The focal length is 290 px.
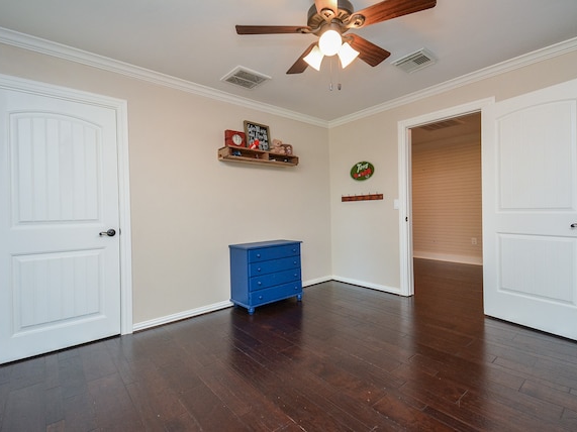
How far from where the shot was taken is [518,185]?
8.64 feet

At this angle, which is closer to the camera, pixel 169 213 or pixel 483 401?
pixel 483 401

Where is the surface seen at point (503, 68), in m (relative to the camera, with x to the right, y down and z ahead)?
(2.12, -1.45, 2.79)

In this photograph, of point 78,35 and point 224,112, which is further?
point 224,112

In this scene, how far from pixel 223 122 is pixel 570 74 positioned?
3366 mm

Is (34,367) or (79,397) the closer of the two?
(79,397)

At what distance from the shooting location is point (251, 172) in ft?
12.0

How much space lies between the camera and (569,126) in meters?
2.33

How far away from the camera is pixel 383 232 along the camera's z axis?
3.87 meters

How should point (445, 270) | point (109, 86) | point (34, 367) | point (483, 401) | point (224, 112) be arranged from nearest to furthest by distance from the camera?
1. point (483, 401)
2. point (34, 367)
3. point (109, 86)
4. point (224, 112)
5. point (445, 270)

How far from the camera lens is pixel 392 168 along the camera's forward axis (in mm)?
3746

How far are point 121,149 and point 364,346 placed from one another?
2787 millimetres

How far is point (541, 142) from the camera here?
249 centimetres

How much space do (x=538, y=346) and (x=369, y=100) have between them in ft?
9.99

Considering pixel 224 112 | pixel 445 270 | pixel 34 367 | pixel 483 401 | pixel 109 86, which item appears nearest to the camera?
pixel 483 401

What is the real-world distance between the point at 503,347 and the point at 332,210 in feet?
9.11

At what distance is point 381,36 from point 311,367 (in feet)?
8.64

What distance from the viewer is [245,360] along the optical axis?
2191 mm

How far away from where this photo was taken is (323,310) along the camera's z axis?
3228 millimetres

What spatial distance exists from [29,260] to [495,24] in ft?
13.5

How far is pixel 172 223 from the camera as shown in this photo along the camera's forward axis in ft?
9.88

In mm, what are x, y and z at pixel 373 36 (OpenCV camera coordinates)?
(697, -1468, 2341)

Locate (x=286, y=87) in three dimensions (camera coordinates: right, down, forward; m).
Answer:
(-0.02, -1.45, 3.24)
